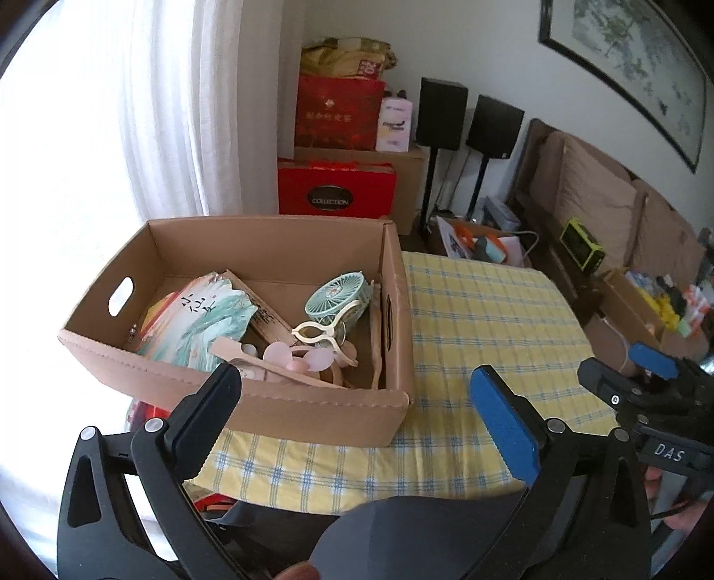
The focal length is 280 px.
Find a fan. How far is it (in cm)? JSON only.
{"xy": [350, 287], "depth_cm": 32.8}
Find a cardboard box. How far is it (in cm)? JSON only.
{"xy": [284, 256], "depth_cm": 37.9}
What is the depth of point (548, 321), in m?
0.392
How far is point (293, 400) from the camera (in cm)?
16.9
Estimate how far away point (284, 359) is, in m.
0.258
